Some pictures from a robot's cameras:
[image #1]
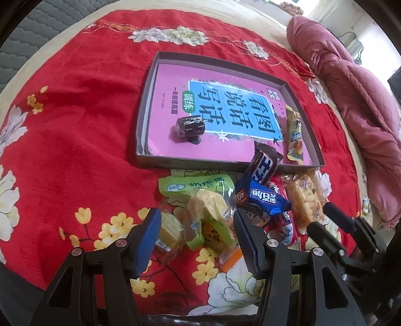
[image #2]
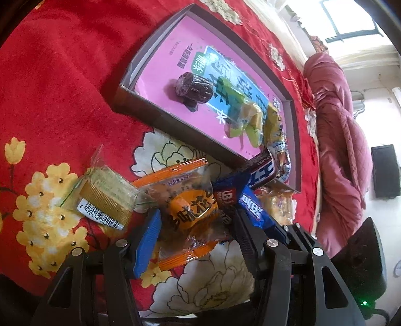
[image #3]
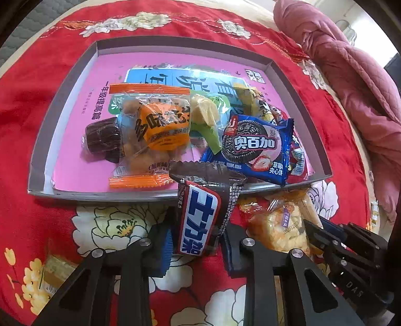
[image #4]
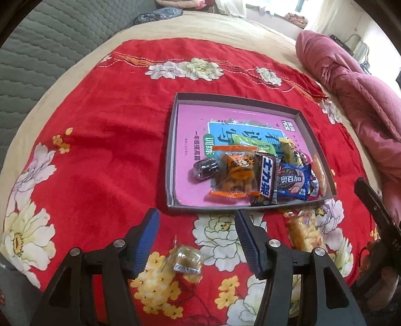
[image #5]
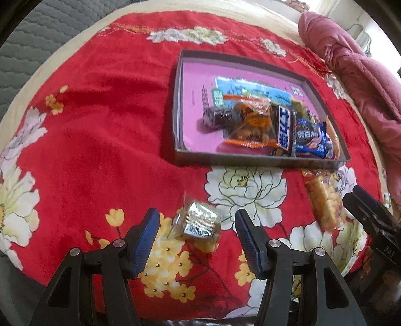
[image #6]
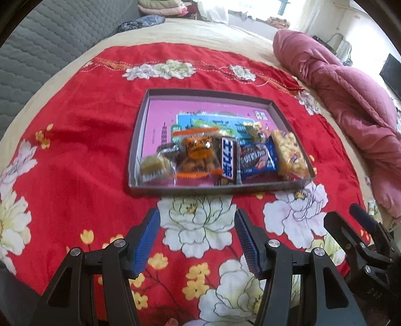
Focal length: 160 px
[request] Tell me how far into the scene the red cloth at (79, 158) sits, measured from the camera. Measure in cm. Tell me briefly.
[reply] 21.2 centimeters.
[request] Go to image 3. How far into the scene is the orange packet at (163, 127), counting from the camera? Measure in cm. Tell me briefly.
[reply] It's about 9.8 centimeters away.
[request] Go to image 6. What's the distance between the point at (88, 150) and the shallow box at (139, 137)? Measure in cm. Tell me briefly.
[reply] Close to 9.7 centimeters.
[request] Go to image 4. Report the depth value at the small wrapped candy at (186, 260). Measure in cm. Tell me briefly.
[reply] Depth: 15.6 centimeters.
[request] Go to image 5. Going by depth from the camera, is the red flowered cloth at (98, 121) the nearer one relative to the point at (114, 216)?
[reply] No
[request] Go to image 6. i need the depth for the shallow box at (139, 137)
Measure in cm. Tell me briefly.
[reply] Depth: 24.3 centimeters.
